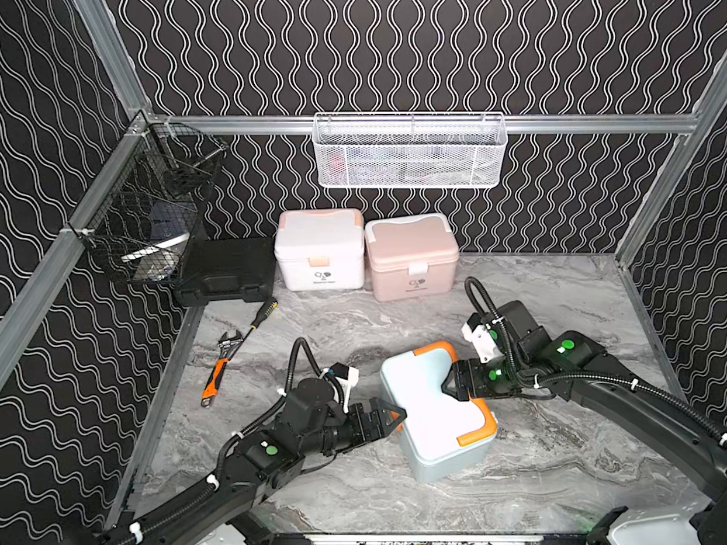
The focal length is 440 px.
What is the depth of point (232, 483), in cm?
54.2
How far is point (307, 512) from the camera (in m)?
0.82
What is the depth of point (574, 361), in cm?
55.6
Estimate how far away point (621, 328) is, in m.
1.08
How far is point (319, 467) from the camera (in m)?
0.69
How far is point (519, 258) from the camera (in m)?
1.22
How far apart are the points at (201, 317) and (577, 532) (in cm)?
95.7
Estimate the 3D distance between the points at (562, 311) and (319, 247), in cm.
63.7
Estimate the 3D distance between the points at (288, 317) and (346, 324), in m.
0.15
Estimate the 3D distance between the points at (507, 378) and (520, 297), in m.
0.51
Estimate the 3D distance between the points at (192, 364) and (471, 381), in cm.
67.4
